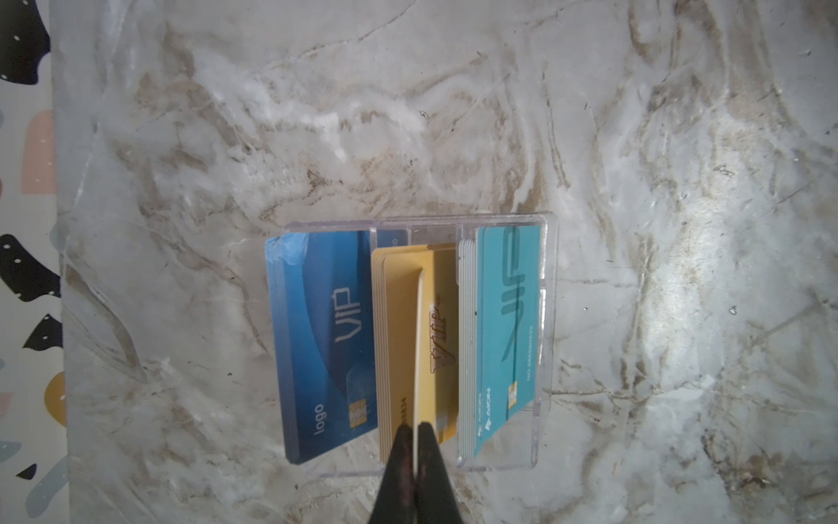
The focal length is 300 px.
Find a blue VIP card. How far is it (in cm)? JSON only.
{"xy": [318, 264], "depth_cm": 11.2}
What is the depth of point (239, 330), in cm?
19.6
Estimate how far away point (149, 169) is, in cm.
18.9
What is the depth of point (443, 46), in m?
0.151
